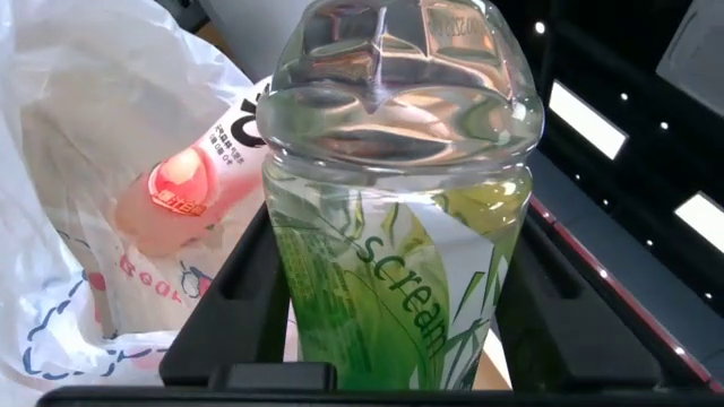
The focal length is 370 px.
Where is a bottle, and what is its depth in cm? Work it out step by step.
Location: (182, 196)
Edges: (188, 148), (232, 204)
Span in the image = sqrt((232 - 188)^2 + (204 - 148)^2) = 71 px
Physical span ≈ 5.1 cm
Depth = focal length * physical span / span in the image = 370 * 5.1 / 71 = 26.6 cm
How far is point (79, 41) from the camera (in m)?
0.245
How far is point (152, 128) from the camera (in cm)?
31.8
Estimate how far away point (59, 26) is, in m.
0.228
